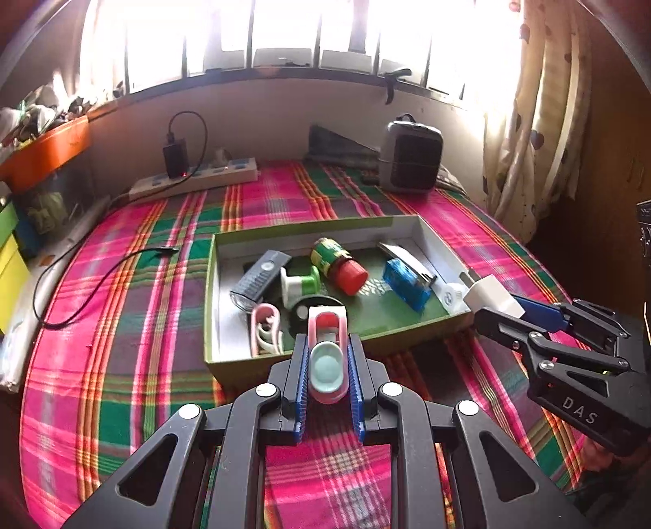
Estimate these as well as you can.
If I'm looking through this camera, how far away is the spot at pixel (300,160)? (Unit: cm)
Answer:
51.8
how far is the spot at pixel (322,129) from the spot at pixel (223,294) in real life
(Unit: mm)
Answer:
420
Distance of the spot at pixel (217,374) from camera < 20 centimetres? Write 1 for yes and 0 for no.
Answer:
1
